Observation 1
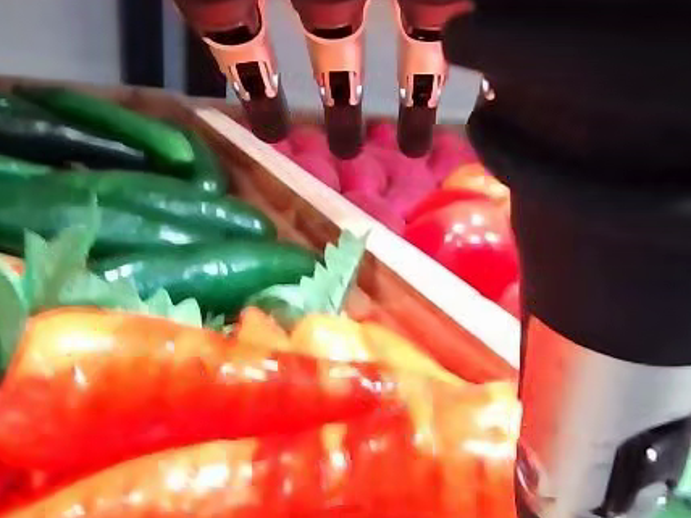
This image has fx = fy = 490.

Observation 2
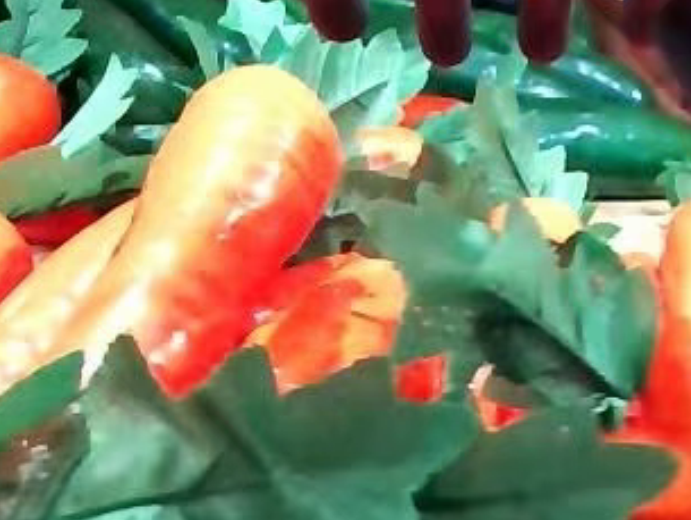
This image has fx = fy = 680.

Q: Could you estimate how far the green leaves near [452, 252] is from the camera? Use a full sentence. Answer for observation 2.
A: The estimated depth of the green leaves near [452, 252] from the camera is 0.112m.
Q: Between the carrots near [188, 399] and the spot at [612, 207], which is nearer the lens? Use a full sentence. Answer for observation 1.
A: Out of the spot at [612, 207] and the carrots near [188, 399], closest to the camera is the spot at [612, 207].
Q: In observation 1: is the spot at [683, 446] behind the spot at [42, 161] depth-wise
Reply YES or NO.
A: NO
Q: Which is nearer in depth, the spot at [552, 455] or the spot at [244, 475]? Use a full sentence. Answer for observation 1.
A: Between the spot at [244, 475] and the spot at [552, 455], the nearer to the camera turns out to be the spot at [552, 455].
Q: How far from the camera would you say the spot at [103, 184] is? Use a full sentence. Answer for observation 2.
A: Seen from the camera, the spot at [103, 184] lies at a depth of 0.265m.
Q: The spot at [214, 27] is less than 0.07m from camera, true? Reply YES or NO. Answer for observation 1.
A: NO
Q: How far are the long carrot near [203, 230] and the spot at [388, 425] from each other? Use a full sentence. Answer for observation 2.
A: The real-world distance between the long carrot near [203, 230] and the spot at [388, 425] is approximately 0.100m.
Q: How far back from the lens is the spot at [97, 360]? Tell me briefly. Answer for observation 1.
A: From the lens, the spot at [97, 360] is about 0.139m away.
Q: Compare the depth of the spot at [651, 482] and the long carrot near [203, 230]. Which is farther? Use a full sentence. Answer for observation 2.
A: Checking the spot at [651, 482] against the long carrot near [203, 230], the farther from the camera turns out to be the long carrot near [203, 230].
